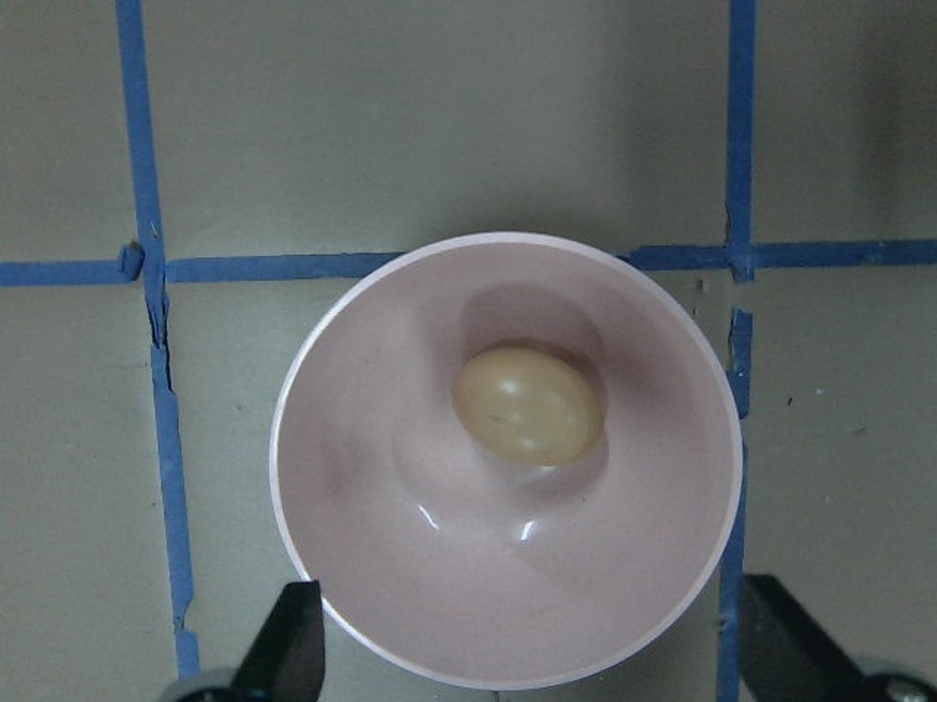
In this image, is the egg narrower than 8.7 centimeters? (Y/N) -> Y
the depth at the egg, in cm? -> ~23.8 centimeters
